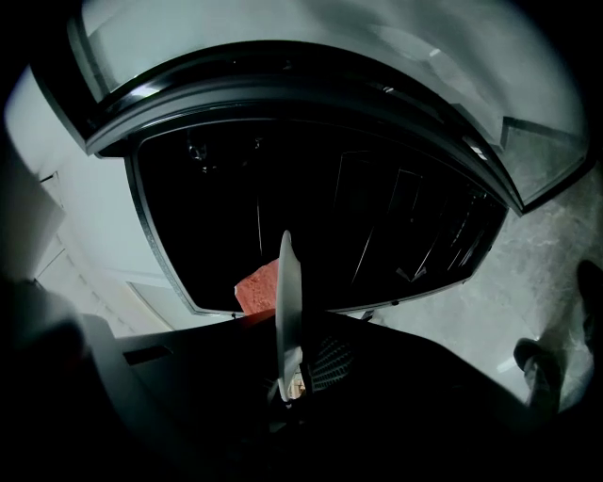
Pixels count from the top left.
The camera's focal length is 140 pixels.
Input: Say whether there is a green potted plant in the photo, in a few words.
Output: No, there isn't one.
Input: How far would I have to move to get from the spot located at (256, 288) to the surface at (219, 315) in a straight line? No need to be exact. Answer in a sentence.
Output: A string stretched from the spot located at (256, 288) to the surface at (219, 315) would measure 234 millimeters.
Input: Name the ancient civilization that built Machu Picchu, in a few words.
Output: The Inca
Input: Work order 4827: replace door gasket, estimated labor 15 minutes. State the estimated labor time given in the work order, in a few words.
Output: 15 minutes
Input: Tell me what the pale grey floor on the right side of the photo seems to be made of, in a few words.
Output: Polished stone or marble tile
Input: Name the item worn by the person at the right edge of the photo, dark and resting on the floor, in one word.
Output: Shoe
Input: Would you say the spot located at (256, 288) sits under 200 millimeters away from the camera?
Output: yes
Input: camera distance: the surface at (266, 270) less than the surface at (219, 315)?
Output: yes
